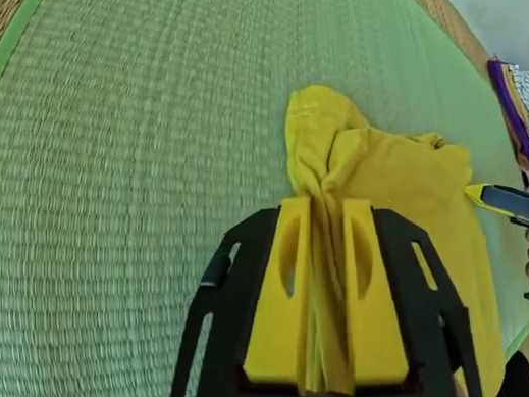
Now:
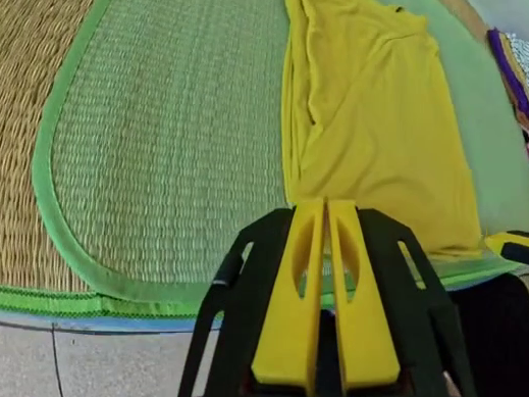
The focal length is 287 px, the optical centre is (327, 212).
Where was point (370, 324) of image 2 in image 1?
moved
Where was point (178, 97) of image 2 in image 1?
[131, 380]
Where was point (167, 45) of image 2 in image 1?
[82, 274]
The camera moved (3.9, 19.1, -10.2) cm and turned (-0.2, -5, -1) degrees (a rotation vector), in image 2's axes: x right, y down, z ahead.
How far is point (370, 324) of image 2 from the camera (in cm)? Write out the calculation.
In image 1: it moved, so can't triangulate
Estimated depth ≈ 7.4 cm
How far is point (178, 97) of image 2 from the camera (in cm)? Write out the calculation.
In image 1: (131, 380)
Lens distortion: too large to triangulate
Estimated depth ≈ 22.8 cm
